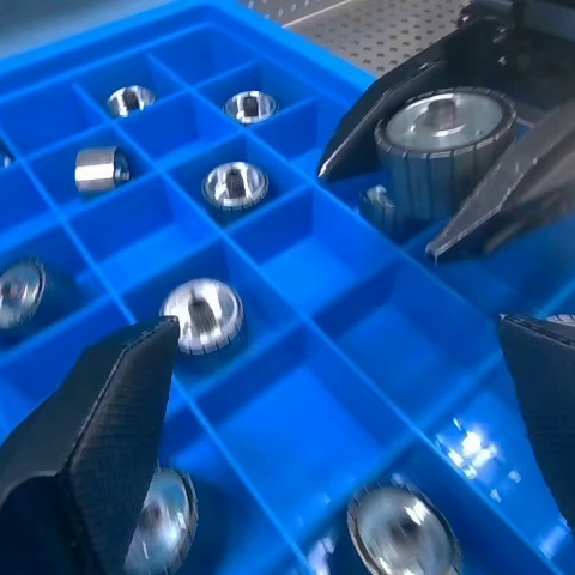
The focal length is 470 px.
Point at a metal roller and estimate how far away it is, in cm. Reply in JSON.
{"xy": [439, 144], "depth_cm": 12.6}
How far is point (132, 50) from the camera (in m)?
0.30
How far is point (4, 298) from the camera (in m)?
0.20
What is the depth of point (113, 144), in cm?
26.3
